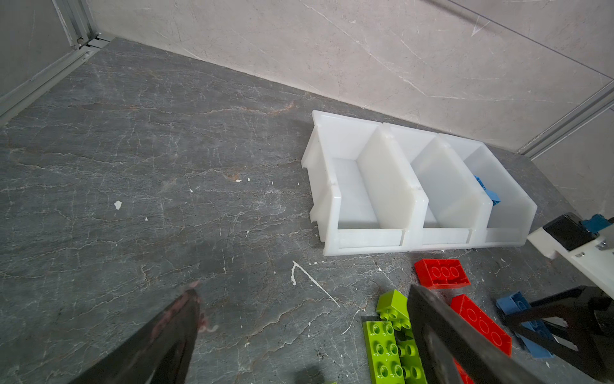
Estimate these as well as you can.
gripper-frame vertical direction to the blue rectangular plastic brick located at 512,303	down
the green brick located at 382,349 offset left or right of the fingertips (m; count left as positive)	-0.078
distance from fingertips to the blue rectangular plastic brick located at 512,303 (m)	0.355
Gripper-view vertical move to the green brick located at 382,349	down
